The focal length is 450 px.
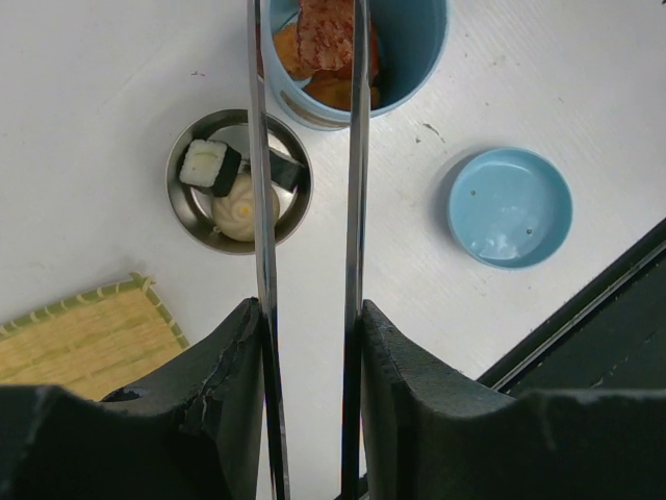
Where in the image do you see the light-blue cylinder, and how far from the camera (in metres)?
(423,47), 0.296 metres

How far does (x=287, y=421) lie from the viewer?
467 millimetres

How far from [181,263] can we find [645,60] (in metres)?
0.476

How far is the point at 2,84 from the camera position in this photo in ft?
1.216

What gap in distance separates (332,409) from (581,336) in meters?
0.278

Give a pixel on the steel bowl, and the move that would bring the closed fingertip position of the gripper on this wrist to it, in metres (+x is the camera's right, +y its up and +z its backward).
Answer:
(173, 189), offset (-0.128, 0.072, -0.229)

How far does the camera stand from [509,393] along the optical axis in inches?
19.54

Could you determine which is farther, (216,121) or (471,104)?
(471,104)

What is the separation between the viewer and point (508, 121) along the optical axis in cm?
42.9

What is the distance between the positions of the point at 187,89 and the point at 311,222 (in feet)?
0.527

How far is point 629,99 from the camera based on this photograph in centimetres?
43.8

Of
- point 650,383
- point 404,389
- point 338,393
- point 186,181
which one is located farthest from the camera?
point 650,383

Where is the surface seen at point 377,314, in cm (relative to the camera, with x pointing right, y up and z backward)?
(1.2, -1.8, -12.5)

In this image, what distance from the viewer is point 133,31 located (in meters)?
0.375

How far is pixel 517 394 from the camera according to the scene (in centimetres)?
49.7

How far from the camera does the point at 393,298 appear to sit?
452 mm

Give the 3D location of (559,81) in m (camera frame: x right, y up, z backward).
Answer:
(0.211, 0.157, -0.427)

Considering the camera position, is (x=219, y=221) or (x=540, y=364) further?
(x=540, y=364)

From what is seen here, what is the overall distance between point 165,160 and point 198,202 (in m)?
0.047
